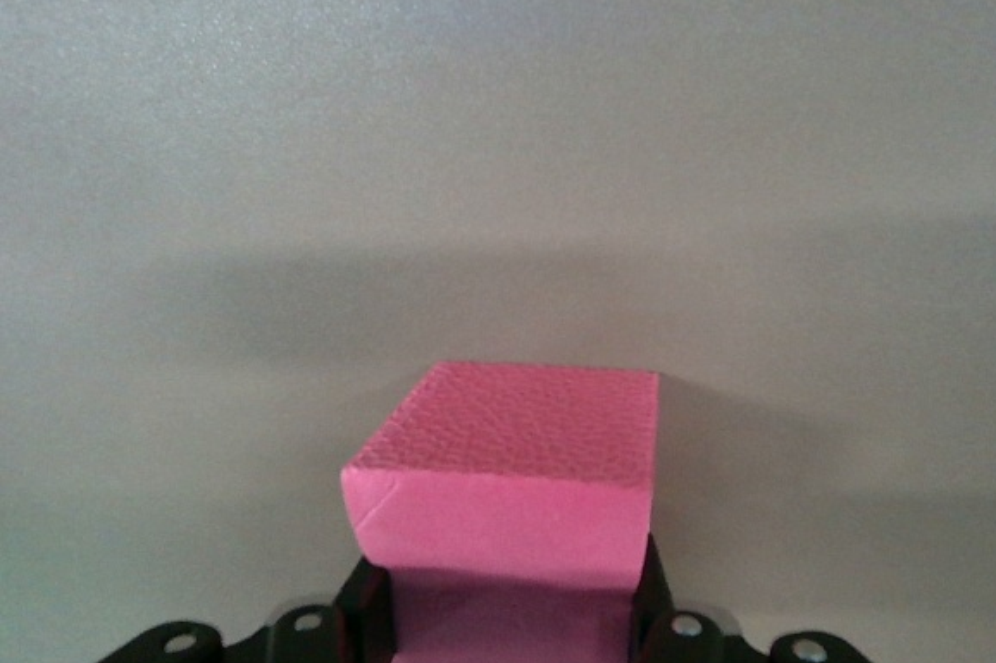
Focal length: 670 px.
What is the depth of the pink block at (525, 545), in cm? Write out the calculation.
Actual span ~ 5.5 cm
Edges: (357, 535), (642, 552)
Span in pixels = sqrt((642 - 357)**2 + (552 - 535)**2) = 286 px
Depth = focal length * actual span / span in pixels = 670 * 5.5 / 286 = 12.9 cm
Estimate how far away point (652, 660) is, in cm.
10.4
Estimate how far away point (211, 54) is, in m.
0.162
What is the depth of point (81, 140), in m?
0.174
